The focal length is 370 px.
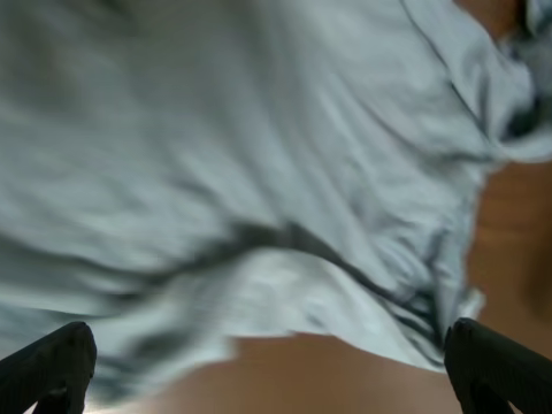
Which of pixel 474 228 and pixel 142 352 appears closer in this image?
pixel 142 352

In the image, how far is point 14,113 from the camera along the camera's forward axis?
159 millimetres

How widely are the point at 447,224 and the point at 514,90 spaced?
0.140 metres

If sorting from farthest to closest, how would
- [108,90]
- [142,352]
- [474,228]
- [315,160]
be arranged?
[474,228]
[315,160]
[142,352]
[108,90]

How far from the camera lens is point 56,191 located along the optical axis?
171mm

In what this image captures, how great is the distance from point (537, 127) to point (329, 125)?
0.728 ft

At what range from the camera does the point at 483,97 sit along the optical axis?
0.315 m

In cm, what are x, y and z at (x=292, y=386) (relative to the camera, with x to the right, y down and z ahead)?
(1.1, 12.4, 25.7)

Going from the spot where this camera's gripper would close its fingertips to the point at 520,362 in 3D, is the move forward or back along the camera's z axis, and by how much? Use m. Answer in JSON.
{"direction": "back", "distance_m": 0.024}

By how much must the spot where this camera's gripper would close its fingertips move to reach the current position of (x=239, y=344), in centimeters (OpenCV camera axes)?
(-2.0, 5.1, 13.6)

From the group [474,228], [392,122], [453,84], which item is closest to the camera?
[392,122]

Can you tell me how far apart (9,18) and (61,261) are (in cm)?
10.8

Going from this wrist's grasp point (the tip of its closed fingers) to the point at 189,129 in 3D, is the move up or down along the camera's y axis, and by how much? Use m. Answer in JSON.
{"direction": "up", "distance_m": 0.075}

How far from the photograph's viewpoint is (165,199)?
197 millimetres

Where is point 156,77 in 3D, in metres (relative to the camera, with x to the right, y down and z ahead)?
(-0.060, -0.065, 0.186)

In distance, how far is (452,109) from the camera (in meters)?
0.298

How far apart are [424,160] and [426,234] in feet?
0.195

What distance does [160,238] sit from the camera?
0.650ft

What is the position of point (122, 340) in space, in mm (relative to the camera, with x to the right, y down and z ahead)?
(-81, 71, 196)

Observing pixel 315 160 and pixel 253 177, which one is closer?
pixel 253 177

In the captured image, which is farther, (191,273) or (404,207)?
(404,207)

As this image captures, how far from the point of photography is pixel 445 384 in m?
0.346

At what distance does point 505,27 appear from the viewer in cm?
31.6

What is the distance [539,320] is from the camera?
419 mm

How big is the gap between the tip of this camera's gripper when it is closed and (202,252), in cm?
12.3

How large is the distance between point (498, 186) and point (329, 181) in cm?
19.5

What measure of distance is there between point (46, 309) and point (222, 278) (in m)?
0.090
